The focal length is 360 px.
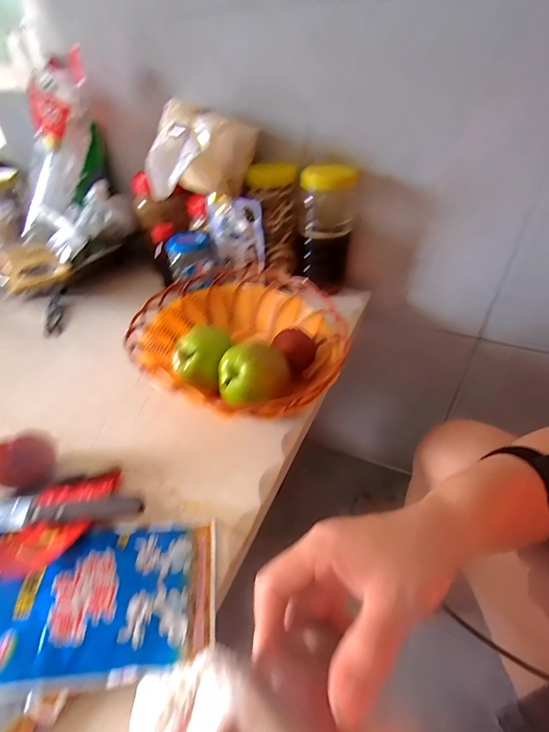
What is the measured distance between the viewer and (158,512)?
303 mm

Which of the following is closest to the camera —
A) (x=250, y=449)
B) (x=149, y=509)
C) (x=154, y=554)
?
(x=154, y=554)

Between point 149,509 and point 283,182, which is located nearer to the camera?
point 149,509

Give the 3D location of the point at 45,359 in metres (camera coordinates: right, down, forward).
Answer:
(-0.293, -0.008, 0.458)

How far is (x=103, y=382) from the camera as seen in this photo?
41.5 centimetres

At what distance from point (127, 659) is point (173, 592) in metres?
0.040

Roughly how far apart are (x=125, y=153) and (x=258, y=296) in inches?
15.48

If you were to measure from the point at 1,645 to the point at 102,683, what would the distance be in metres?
0.065

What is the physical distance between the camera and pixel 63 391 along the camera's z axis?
41.0 cm

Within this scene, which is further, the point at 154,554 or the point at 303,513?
the point at 303,513

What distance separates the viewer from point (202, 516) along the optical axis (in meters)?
0.297

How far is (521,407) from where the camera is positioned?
622 mm

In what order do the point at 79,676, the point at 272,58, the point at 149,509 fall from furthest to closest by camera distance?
the point at 272,58 → the point at 149,509 → the point at 79,676

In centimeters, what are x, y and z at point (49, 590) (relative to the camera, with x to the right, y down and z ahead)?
(-14.7, 14.6, 23.4)

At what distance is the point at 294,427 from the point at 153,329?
0.691 feet

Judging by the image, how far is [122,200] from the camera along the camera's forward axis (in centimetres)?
60.3

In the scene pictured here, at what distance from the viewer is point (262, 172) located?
0.504 metres

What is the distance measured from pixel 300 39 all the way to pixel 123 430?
511mm

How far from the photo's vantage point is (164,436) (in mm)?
360

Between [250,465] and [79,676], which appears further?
[250,465]

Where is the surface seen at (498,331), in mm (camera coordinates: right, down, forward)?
(342, -53, 547)

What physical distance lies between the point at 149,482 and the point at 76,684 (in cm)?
14.5

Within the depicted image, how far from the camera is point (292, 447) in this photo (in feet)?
1.136
